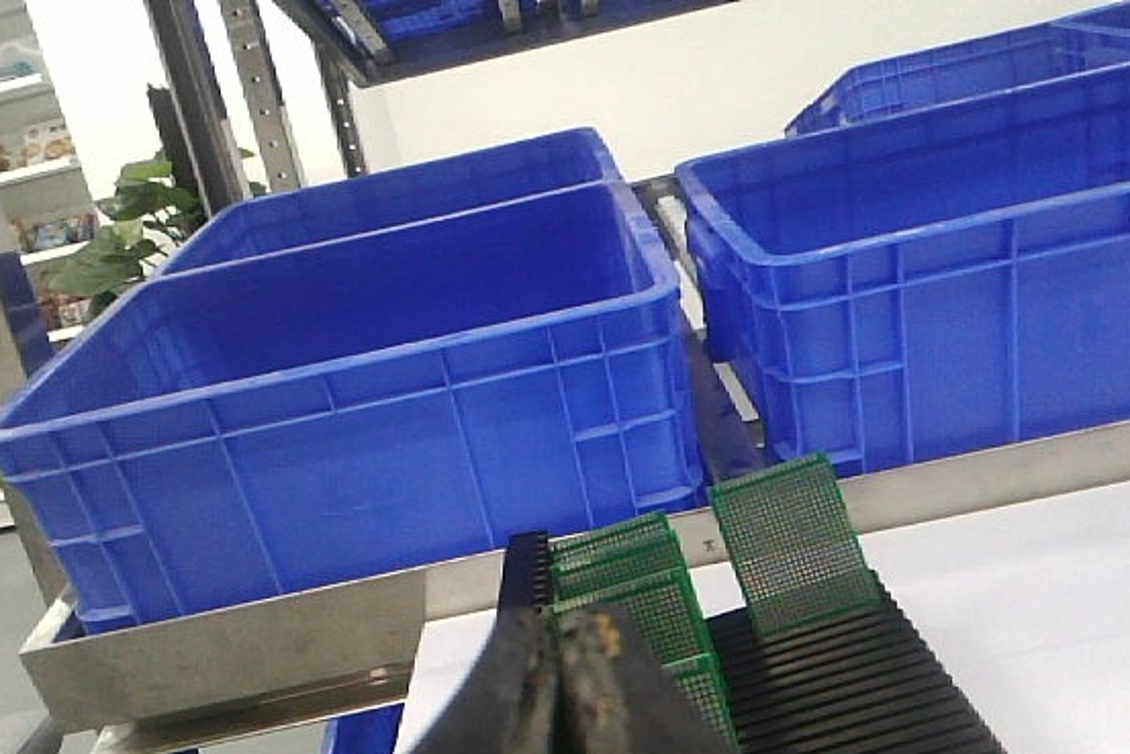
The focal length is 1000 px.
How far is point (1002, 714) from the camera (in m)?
0.43
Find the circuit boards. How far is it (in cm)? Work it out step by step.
Pixel: (793, 540)
Endpoints: (768, 468), (820, 617)
Size in pixels = sqrt((820 - 768)**2 + (617 - 468)**2) = 158 px
Physical size ~ 7.3 cm
Depth = focal length * physical size / size in pixels = 1000 * 7.3 / 158 = 46.2 cm
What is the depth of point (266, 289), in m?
0.86
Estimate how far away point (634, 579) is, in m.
0.41
